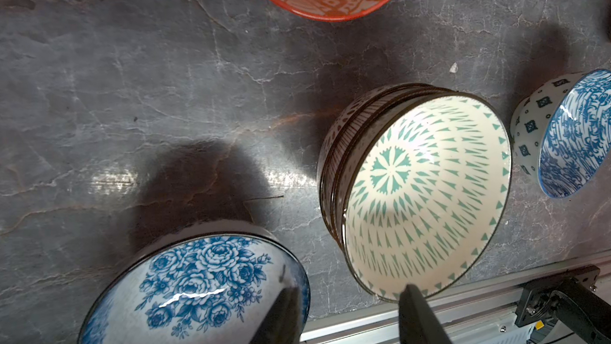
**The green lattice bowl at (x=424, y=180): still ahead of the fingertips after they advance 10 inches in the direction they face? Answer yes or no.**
no

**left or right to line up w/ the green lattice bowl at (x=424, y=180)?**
right

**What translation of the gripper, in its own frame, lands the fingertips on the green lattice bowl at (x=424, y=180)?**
2.2 inches to the right, 1.6 inches down and 4.6 inches forward

